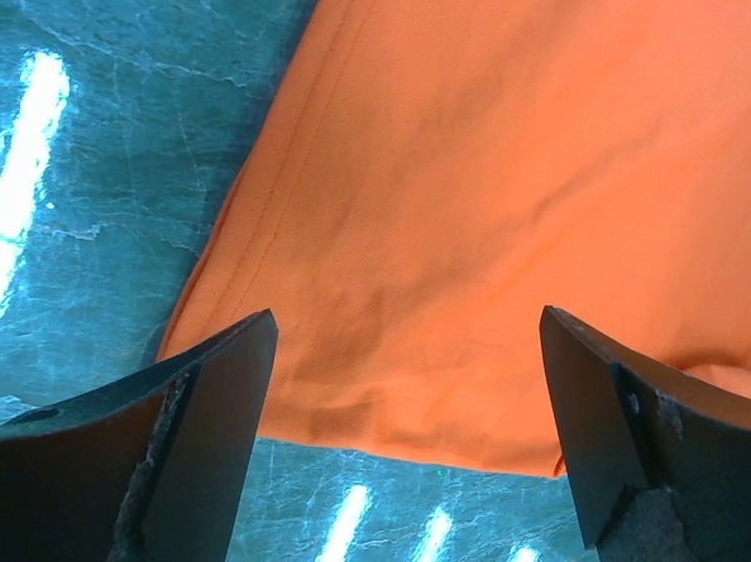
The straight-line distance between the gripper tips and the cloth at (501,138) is 10.2 centimetres.
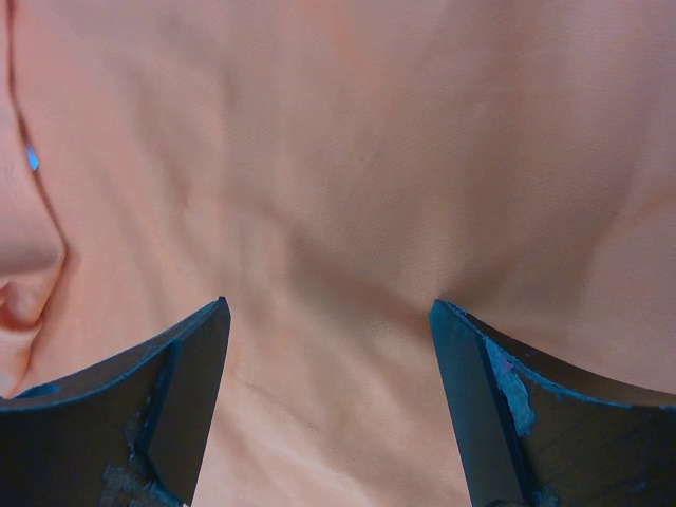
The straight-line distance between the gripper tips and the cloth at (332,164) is 5.4 centimetres.
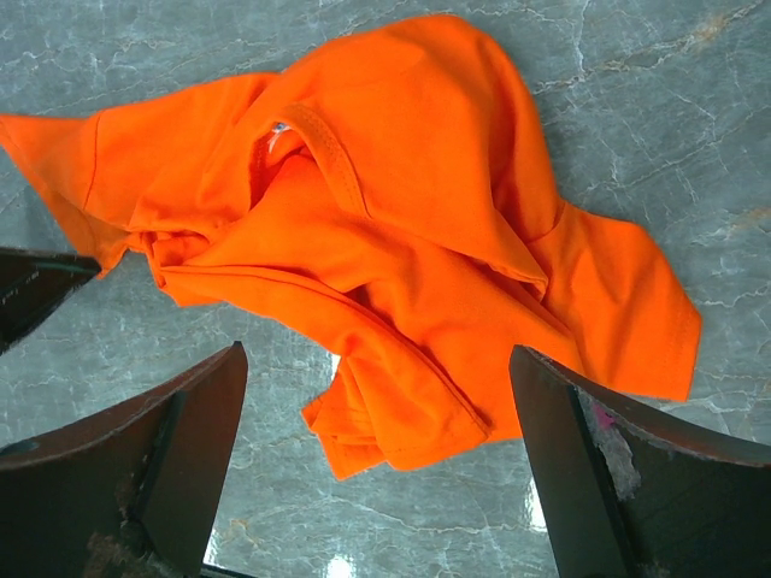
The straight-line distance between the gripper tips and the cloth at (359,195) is 10.1 centimetres.
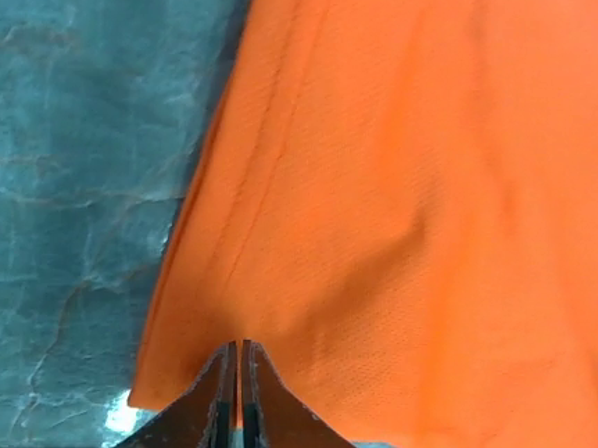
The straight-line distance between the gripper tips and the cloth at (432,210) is 7.4 centimetres.
